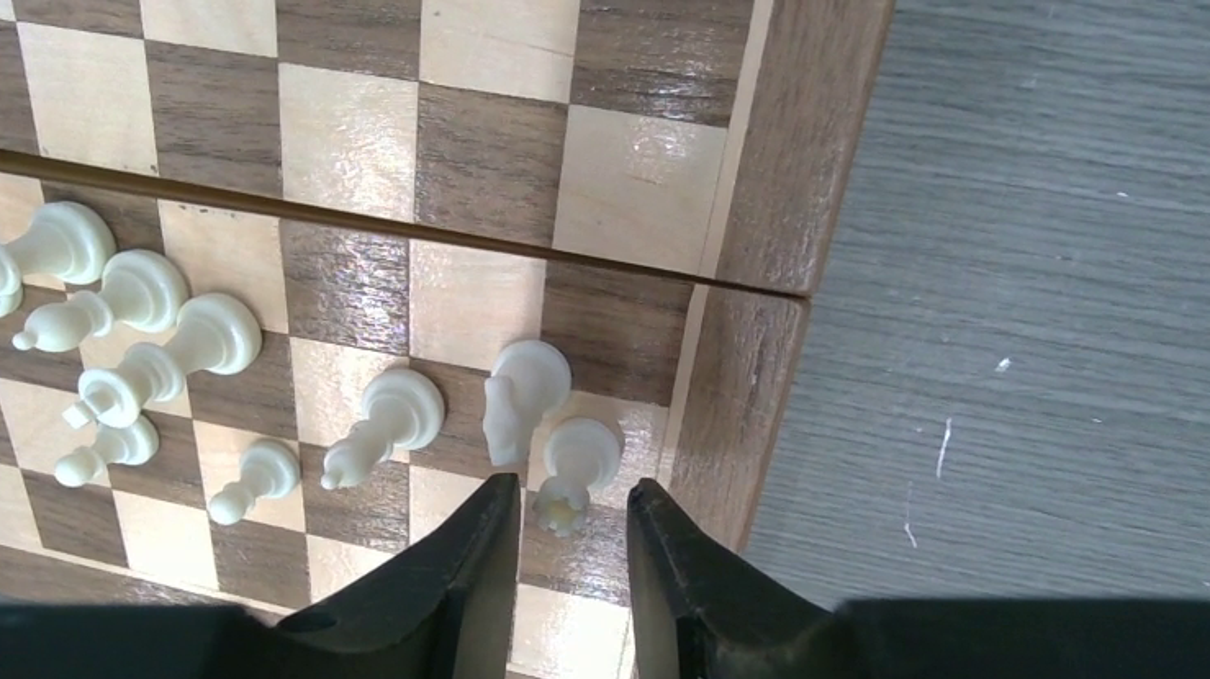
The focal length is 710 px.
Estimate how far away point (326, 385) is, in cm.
17.3
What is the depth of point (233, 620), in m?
0.034
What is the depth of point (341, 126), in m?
0.145
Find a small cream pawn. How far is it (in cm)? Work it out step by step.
Position in the image: (270, 473)
Opposite edges: (208, 503), (294, 455)
Apparent span = √((294 - 208)² + (503 - 455)²) = 98 px
Physical span ≈ 2.4 cm
Distance = focal length · physical span / apparent span = 710 · 2.4 / 98 = 17.4 cm
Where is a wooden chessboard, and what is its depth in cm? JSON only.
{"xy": [613, 130], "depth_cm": 13.5}
